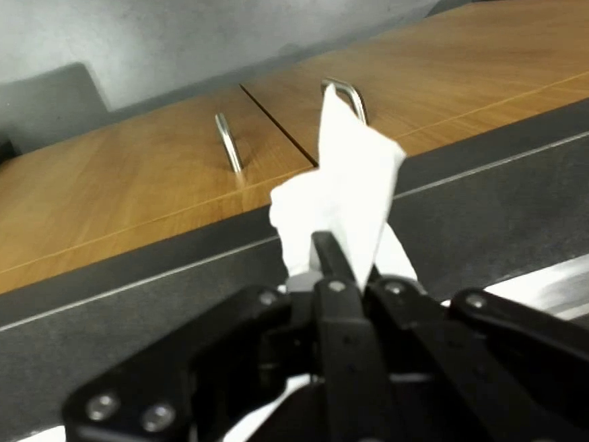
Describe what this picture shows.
A black robotic gripper holds a crumpled white tissue or cloth in front of a dark counter edge, with wooden cabinet doors and a grey floor beyond.
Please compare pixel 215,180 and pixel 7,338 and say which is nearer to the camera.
Pixel 7,338 is in front.
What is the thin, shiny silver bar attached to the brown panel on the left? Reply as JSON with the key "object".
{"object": "cabinet handle"}
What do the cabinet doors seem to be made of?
They seem to be made of wood or a wood-look laminate.
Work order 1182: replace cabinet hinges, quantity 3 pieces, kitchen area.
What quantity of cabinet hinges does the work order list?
3 pieces
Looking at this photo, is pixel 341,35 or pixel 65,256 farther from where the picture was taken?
Pixel 341,35 is deeper.
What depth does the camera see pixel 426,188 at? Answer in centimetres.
21.1cm.
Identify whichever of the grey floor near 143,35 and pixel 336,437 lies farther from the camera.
I'd go with the grey floor near 143,35.
